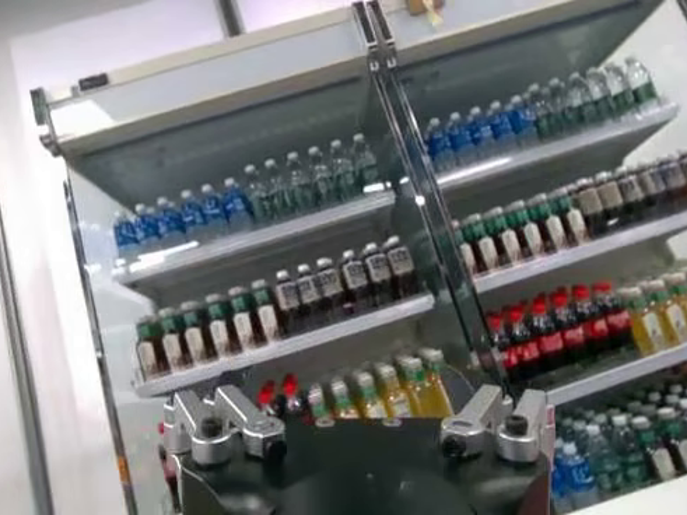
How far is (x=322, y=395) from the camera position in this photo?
1344mm

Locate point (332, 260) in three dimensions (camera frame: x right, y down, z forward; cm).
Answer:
(-3.6, 1.1, 138.5)

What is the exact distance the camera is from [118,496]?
174.9cm

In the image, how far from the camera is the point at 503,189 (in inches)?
64.85

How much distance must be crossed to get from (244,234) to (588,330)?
3.388ft

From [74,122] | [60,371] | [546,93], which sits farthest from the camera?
[60,371]

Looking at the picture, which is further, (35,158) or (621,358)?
(35,158)

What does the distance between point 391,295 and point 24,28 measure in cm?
218.5

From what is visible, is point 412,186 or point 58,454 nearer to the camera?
point 412,186

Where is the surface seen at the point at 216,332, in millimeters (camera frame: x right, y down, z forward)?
(-363, 213, 1293)

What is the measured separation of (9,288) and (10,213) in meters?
0.34

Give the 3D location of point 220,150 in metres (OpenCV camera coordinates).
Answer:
(-0.403, -0.348, 1.490)

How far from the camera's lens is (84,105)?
1.26 meters

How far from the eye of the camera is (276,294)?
4.412 ft

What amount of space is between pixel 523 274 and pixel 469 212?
35.3 cm

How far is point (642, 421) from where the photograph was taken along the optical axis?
1290 mm

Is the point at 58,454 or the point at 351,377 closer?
the point at 351,377

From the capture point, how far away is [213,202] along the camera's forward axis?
137.8cm

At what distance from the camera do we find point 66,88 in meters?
1.26

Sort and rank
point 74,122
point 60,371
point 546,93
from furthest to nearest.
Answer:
point 60,371 > point 546,93 > point 74,122

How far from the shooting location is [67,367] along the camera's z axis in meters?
1.83

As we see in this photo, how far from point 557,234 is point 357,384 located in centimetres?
75.3

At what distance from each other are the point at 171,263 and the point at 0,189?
1249 millimetres
